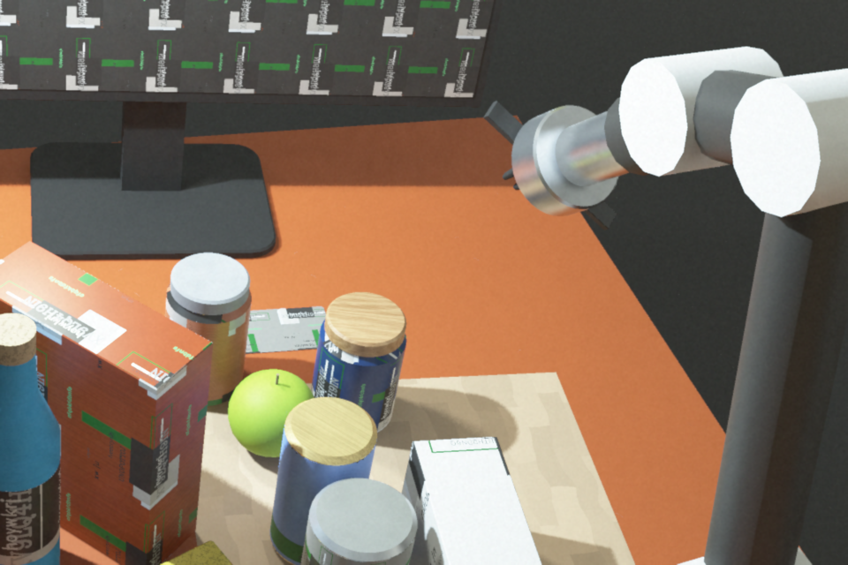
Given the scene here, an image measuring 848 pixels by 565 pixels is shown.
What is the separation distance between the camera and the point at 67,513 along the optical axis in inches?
42.97

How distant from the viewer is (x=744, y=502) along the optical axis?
934 mm

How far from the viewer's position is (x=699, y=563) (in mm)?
984

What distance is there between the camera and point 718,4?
346.7 cm

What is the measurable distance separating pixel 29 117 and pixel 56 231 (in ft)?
4.708

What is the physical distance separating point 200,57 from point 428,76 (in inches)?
8.31

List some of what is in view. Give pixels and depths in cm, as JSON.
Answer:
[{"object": "monitor", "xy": [214, 66], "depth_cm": 132.7}]

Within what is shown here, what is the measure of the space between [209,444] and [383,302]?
0.586 feet

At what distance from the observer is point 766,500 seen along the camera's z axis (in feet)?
3.040

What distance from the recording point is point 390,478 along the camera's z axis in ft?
3.925

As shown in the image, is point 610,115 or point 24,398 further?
point 610,115

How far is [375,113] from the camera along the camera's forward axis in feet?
9.502

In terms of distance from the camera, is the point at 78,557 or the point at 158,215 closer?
the point at 78,557

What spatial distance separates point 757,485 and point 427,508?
0.823ft

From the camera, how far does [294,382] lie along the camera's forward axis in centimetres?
117.2

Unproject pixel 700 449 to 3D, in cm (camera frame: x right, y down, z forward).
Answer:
(23.5, 14.3, 127.8)

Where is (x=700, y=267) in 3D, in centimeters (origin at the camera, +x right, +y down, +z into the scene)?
(49.5, -2.6, 268.2)

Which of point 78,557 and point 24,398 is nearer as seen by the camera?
point 24,398
